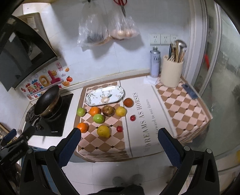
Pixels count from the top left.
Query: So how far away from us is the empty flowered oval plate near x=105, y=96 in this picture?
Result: 63.9 centimeters
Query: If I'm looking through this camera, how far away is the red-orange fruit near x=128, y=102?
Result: 52.1 centimeters
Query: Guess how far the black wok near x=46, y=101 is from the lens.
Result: 63.4 centimeters
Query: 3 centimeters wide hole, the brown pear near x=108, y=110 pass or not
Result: no
